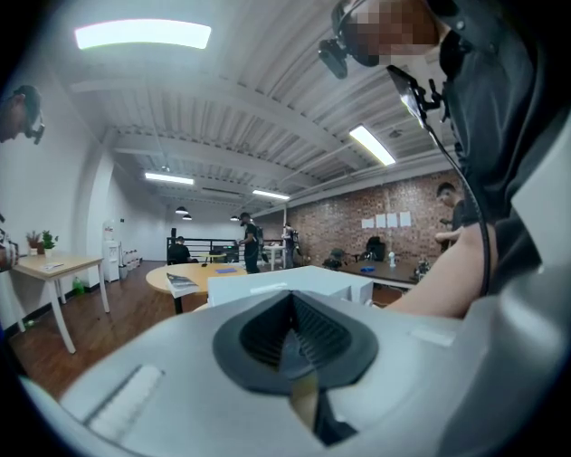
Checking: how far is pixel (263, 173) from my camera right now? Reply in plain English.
Pixel (263, 173) appears at a camera distance of 2.97 meters.
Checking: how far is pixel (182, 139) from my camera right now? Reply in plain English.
Pixel (182, 139) appears at a camera distance of 1.95 meters.
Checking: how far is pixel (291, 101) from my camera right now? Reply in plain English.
Pixel (291, 101) appears at a camera distance of 1.41 meters.
